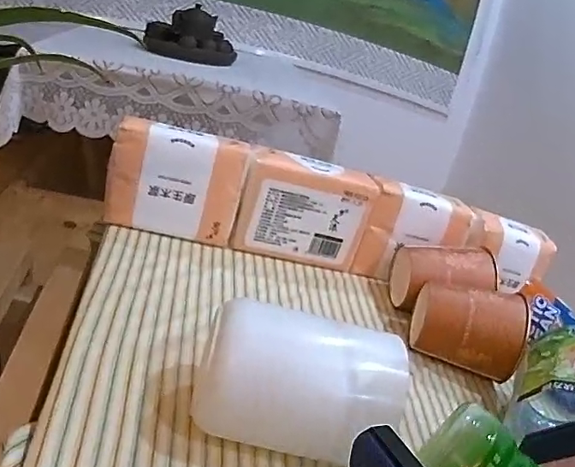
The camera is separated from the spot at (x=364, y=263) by 48.1 cm.
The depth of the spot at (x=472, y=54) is 178.7 cm.
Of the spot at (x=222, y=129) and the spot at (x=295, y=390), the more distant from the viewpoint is the spot at (x=222, y=129).
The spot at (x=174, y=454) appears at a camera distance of 24.0 cm.
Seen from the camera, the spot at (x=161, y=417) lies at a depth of 25.9 cm.
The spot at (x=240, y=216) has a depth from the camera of 43.4 cm.
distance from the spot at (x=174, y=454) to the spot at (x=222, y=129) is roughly 91.0 cm
